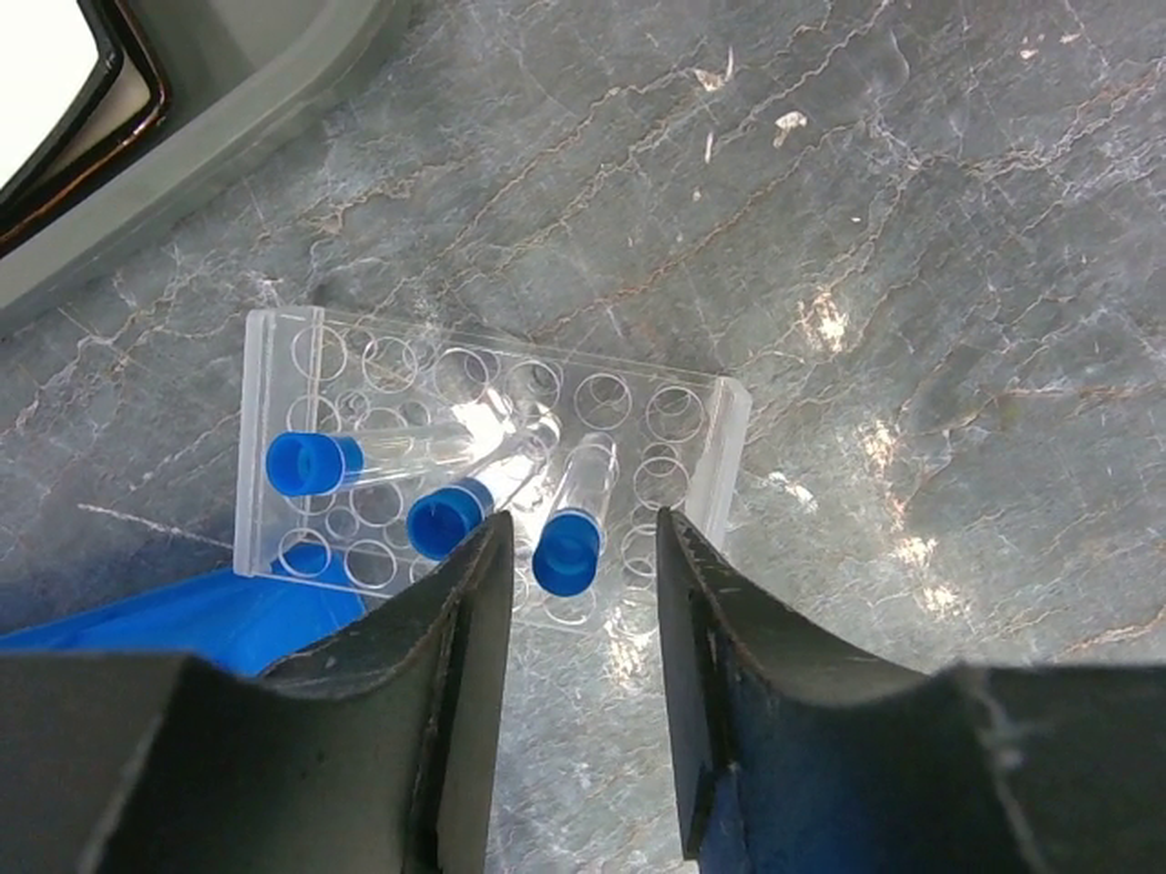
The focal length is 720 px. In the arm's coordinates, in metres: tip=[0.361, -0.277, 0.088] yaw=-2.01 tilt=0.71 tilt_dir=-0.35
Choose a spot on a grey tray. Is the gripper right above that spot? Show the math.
Grey tray: at (288, 64)
Spot straight below the gripper: (585, 529)
Gap right in the picture: about -0.061 m
Gap up in the picture: about 0.094 m
Picture right, in the arm's axes = (cos(yaw), sin(yaw)) = (cos(-2.01), sin(-2.01)) = (-0.425, -0.905)
Picture up, in the arm's axes = (-sin(yaw), cos(yaw)) = (0.905, -0.425)
Move = gap right * picture right + gap up * picture up = -0.061 * (-0.425, -0.905) + 0.094 * (0.905, -0.425) = (0.111, 0.015) m
New position = tip + move = (0.361, -0.277) + (0.111, 0.015) = (0.472, -0.262) m
Length of the move = sqrt(0.111^2 + 0.015^2) = 0.112 m
Lined up (within 0.02 m)? 0.112 >= 0.02, so no
